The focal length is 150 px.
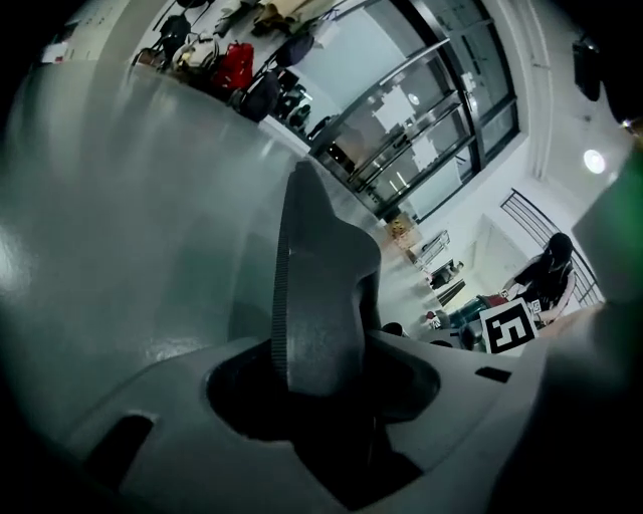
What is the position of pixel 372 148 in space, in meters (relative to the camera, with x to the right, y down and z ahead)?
(0.733, -1.514, 1.847)

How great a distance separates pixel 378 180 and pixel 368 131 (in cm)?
79.6

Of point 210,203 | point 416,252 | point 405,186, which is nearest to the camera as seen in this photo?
point 210,203

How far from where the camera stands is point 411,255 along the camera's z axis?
11.238ft

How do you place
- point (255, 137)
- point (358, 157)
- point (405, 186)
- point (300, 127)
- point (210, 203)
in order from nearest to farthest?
point (210, 203) → point (255, 137) → point (300, 127) → point (358, 157) → point (405, 186)

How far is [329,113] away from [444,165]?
7.237 feet

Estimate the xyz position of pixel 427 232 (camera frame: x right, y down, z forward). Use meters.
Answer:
(2.370, -0.470, 2.946)

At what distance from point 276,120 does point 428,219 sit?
3.38 m

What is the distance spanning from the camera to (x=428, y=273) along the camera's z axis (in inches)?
165.08

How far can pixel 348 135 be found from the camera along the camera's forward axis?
66.17 inches

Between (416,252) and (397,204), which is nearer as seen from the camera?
(397,204)

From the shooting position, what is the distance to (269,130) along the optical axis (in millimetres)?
1086

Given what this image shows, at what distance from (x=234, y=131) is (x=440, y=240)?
4161 mm

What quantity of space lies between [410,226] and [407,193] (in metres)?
0.61

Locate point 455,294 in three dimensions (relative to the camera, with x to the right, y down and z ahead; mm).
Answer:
(6828, 2098, 6031)

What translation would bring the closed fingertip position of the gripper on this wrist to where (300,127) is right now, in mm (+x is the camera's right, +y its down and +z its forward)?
(-260, -1634, 1457)

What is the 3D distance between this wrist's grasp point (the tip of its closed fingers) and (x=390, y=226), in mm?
3029

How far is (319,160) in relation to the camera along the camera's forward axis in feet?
6.18

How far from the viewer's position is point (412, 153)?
193.0cm

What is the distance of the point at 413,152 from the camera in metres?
1.92

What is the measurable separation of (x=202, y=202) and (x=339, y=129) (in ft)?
6.92

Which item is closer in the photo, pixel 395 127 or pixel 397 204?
pixel 395 127

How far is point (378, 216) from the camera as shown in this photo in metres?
2.75

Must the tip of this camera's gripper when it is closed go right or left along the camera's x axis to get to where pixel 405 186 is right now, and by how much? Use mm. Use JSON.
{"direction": "right", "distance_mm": 1507}

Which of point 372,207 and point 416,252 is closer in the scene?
point 372,207

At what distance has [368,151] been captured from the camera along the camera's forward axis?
187.6 centimetres
